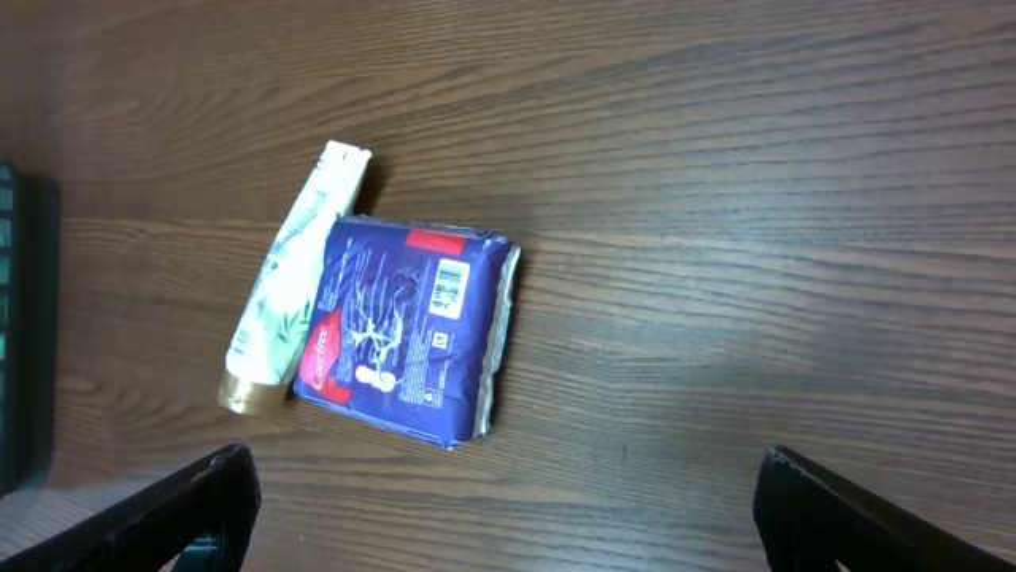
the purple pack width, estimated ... 12.5 cm.
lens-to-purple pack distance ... 30.6 cm.
